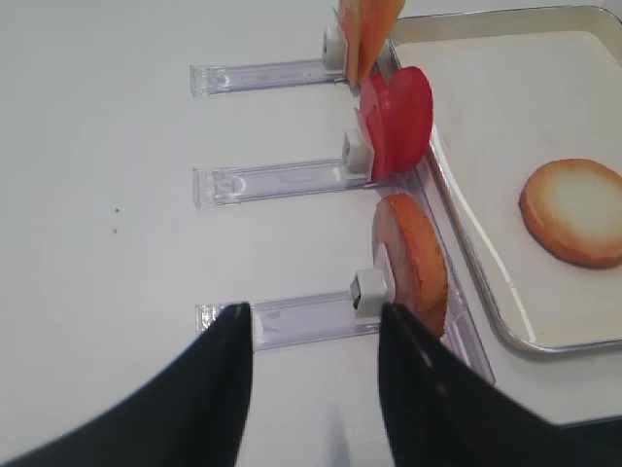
Input: Guess how far the spot at pixel (216,401) is from the lens.
Output: 8.4 centimetres.
Input: Guess how far the spot at pixel (210,431) is from the lens.
Output: 7.9 centimetres.
Input: Guess how far the spot at pixel (188,281) is from the lens.
Output: 34.5 centimetres.
Input: Guess how far the spot at pixel (534,172) is from the lens.
Output: 40.3 centimetres.
Input: Guess how far the spot at pixel (303,412) is from the lens.
Output: 29.5 centimetres.
